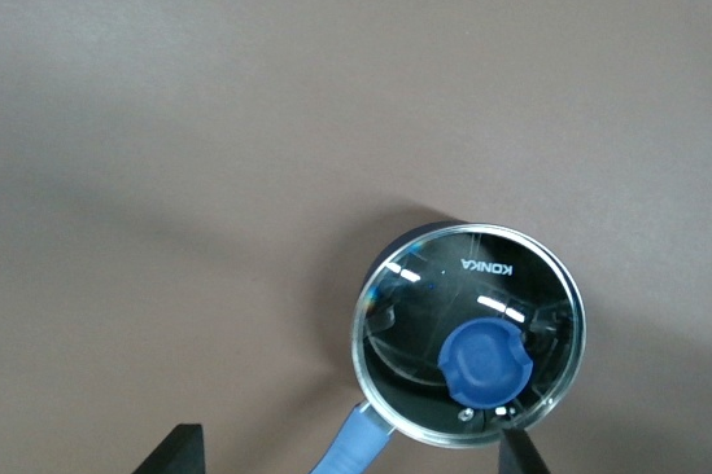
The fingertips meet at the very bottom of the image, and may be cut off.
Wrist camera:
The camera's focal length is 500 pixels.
Estimate how far the lid at pixel x=467, y=332 sits to the left or right of the gripper tips.
A) left: 6.2 cm
B) right: 6.2 cm
Answer: B
For this image, determine the depth of the lid at pixel x=467, y=332.
A) 31.5 cm
B) 63.0 cm
C) 126.0 cm
Answer: A
